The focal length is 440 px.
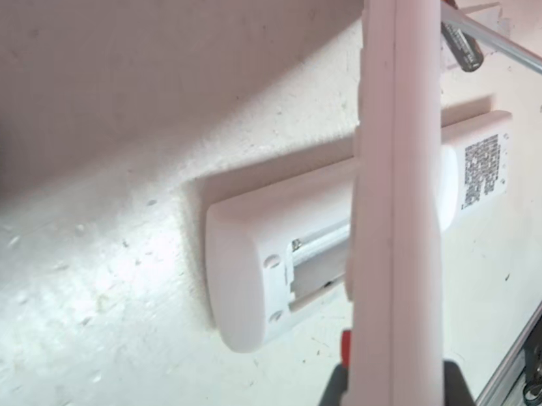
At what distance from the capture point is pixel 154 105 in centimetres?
13.5

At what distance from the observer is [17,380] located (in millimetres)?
141

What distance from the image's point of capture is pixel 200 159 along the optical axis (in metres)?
0.147

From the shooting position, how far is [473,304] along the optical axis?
0.940 ft

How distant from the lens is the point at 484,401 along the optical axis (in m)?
0.340

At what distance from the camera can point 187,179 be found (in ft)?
0.484

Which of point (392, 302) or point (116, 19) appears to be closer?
point (392, 302)

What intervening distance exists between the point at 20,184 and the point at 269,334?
3.15 inches

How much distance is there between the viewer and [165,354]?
16.3cm

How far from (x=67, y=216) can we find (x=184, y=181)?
0.030 metres

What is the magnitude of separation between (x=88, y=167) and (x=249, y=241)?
46 mm

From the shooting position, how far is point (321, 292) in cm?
16.4

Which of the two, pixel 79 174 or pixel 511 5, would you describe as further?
pixel 511 5

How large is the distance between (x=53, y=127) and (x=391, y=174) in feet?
0.283

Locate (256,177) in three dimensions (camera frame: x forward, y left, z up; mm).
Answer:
(160, 4, 9)

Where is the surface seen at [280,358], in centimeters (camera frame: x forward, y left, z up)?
(19.1, -0.6, -5.8)

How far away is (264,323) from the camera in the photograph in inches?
5.99

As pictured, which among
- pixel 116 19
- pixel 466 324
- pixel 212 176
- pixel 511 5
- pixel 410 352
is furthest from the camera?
pixel 466 324

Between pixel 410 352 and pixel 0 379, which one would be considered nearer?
pixel 410 352

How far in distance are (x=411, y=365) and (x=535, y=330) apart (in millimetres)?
377

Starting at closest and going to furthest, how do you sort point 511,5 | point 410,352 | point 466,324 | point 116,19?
point 410,352, point 116,19, point 511,5, point 466,324

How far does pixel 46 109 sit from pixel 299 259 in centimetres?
8.1

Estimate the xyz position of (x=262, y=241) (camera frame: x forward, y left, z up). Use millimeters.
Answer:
(144, 1, -11)
